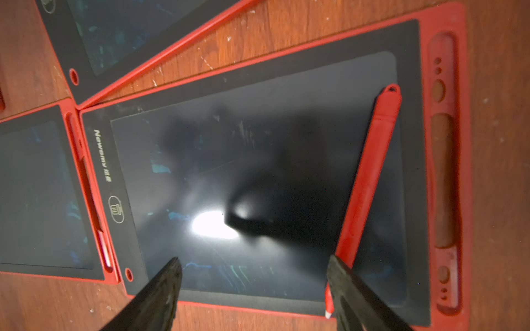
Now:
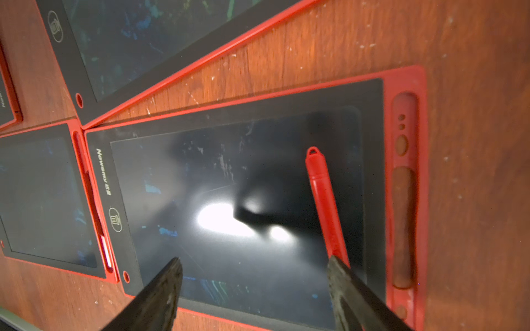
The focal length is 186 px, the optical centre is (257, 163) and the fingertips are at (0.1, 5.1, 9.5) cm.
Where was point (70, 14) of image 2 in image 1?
out of view
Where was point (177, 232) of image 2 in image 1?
[190, 216]
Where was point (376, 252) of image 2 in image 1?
[417, 212]
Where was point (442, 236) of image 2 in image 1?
[485, 185]
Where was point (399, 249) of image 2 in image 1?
[439, 205]
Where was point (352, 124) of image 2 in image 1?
[385, 73]
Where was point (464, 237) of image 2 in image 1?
[508, 182]
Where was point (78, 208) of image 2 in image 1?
[71, 202]
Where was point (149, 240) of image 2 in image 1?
[156, 228]
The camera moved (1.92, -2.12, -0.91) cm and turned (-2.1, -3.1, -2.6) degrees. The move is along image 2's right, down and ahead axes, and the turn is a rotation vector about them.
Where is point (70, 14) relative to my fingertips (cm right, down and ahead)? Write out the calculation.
Same point in image 1: out of view, so can't triangulate
Depth by eye ≈ 13.0 cm
Right of the camera ≈ -13.1 cm
Down from the camera ≈ -9.8 cm
From the fingertips = (right, down, depth) − fingertips = (-13.1, -9.8, 13.0) − (0.1, 5.1, 9.5) = (-13.2, -14.9, 3.5) cm
Between the fingers? no
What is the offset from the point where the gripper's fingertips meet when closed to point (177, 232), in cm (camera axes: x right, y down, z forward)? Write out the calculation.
Same point in image 1: (190, 216)
Lens distortion: small
Without the rotation = (190, 216) rotated by (2.1, 3.1, 2.6) degrees = (200, 205)
Disparity in y = 205 − 232 = -27 px
Pixels from centre = 205 − 163 = 42 px
Depth = (focal length × move down − pixels from centre × move ahead) ÷ disparity = (186 × (-2.12) − 42 × (-0.91)) ÷ (-27) = (-394.32 − (-38.22)) ÷ (-27) = -356.1 ÷ (-27) = 13.2 cm
Right of the camera ≈ -5.7 cm
Down from the camera ≈ 4.6 cm
From the fingertips = (right, down, depth) − fingertips = (-5.7, 4.6, 13.2) − (0.1, 5.1, 9.5) = (-5.8, -0.5, 3.7) cm
Between the fingers? no
